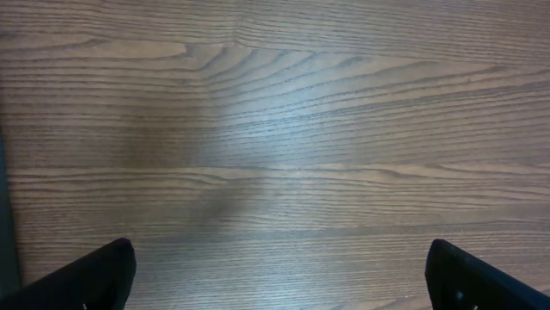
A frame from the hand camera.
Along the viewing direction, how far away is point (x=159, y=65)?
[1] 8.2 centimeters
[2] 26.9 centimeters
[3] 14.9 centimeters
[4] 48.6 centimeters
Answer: 2
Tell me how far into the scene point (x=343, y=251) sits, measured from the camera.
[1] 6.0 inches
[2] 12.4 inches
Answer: 2
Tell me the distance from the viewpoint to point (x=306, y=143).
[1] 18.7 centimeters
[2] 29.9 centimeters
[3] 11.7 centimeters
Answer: 2
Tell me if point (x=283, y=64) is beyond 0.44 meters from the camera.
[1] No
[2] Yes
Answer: 1
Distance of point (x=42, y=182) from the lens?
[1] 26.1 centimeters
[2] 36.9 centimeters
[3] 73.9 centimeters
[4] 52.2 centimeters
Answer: 1
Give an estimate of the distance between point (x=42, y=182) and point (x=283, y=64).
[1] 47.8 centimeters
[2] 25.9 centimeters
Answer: 2
